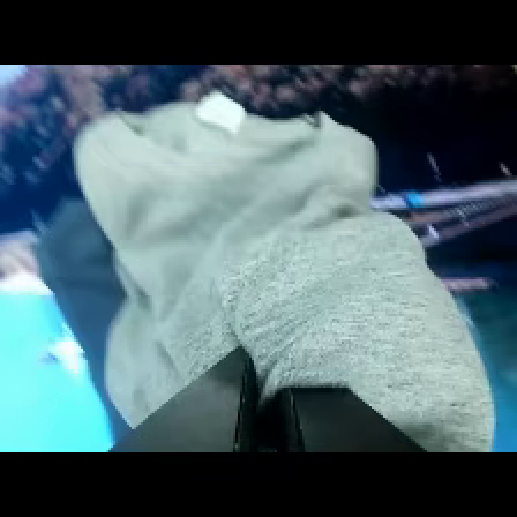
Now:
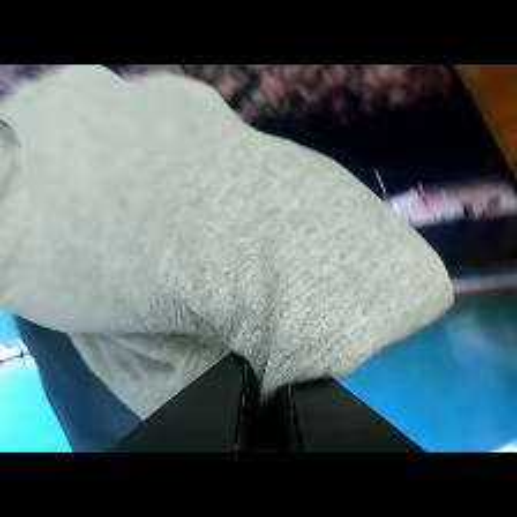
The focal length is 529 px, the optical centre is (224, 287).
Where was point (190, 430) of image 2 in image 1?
on the gripper
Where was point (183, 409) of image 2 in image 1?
on the gripper
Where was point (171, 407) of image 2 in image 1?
on the gripper
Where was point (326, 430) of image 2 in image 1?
on the gripper
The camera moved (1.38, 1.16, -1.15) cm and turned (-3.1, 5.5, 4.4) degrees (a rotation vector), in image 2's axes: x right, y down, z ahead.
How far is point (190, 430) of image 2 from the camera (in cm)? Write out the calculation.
In image 1: it moves with the camera, so can't triangulate
Depth by eye ≈ 11.1 cm
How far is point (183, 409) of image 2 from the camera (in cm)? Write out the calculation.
In image 1: it moves with the camera, so can't triangulate
Depth by eye ≈ 12.2 cm
